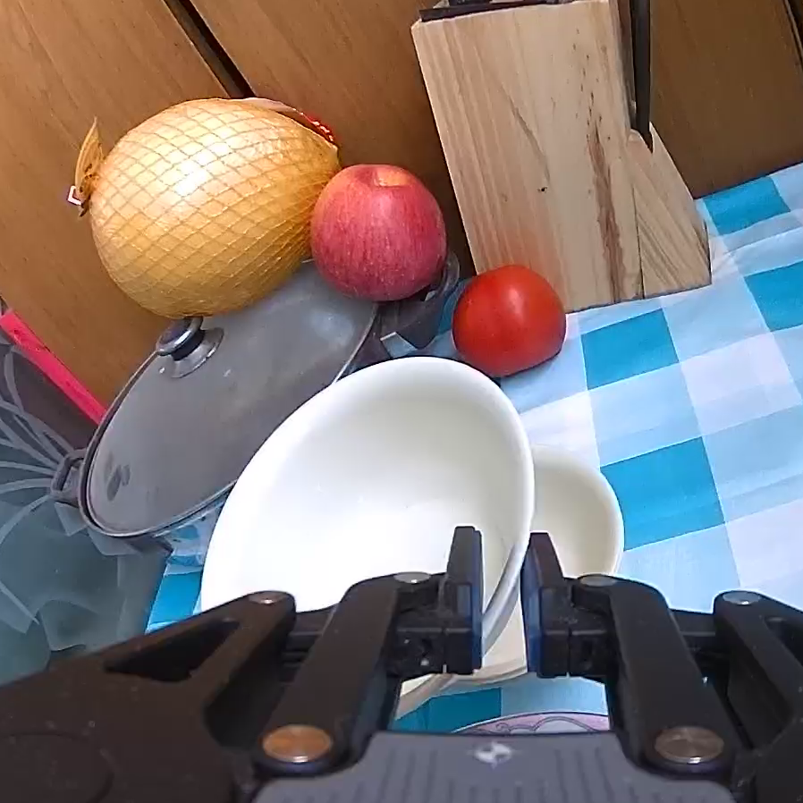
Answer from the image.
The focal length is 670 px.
> Before the grasp: does the tomato at x=509, y=325 fit within a 9.7cm grip aperture?
yes
> What's the camera's distance to the knife block at x=563, y=192 in cm? Tell me briefly.
Approximately 38.3cm.
